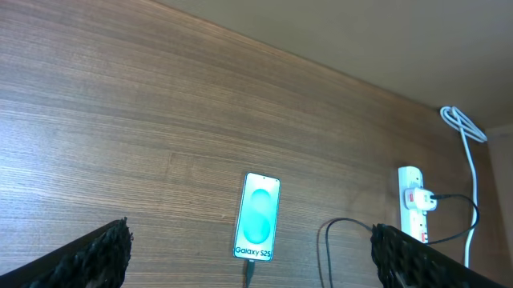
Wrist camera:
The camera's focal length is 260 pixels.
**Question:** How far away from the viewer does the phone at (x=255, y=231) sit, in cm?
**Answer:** 45.0 centimeters

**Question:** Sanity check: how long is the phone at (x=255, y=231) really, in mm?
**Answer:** 144 millimeters

